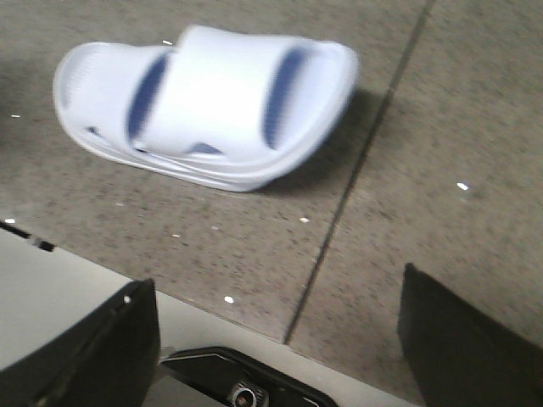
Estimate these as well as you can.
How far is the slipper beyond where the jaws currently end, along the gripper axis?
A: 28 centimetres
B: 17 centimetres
B
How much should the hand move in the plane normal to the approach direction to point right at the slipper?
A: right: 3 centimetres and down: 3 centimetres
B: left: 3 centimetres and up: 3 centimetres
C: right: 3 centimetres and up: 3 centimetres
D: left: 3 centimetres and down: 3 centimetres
B
